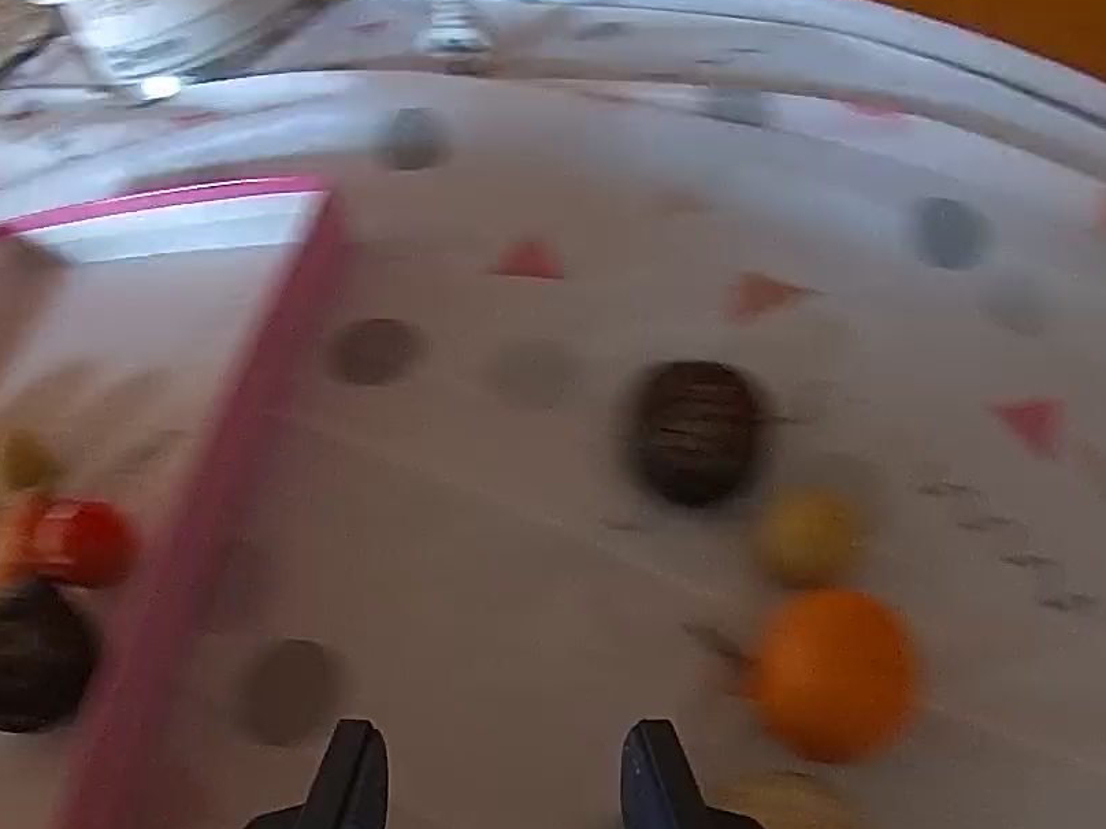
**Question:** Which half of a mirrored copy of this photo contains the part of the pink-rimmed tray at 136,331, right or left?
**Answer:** Right.

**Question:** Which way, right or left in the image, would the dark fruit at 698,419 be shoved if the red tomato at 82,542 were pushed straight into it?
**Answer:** Right.

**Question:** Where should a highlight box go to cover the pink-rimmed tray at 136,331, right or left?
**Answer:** Left.

